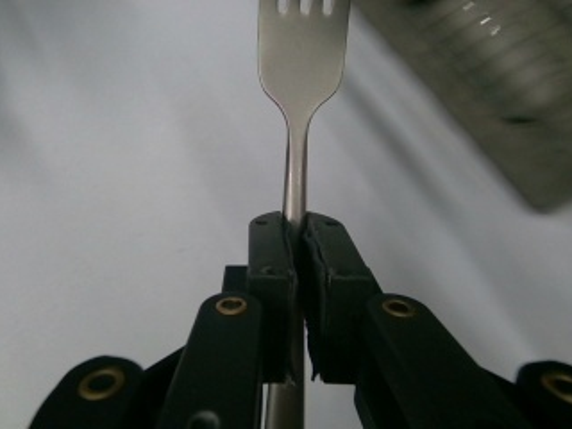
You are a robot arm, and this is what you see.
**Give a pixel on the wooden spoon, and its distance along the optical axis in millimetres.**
Not in frame

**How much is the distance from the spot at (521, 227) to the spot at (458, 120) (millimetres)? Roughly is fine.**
Approximately 55 mm

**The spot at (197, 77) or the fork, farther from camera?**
The spot at (197, 77)

